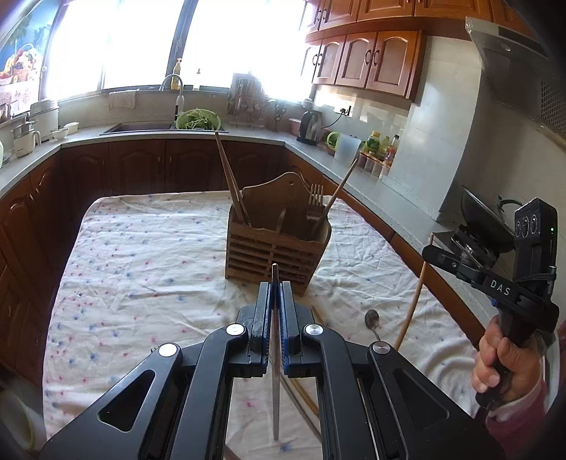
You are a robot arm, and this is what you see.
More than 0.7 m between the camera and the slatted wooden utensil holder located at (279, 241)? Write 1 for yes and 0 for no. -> 0
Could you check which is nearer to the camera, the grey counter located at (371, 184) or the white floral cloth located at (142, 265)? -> white floral cloth
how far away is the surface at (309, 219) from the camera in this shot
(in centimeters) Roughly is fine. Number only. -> 35
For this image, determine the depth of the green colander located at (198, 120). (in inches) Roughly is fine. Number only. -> 49
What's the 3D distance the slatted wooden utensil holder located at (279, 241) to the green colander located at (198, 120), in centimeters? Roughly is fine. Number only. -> 129
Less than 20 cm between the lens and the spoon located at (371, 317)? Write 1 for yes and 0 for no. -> 0
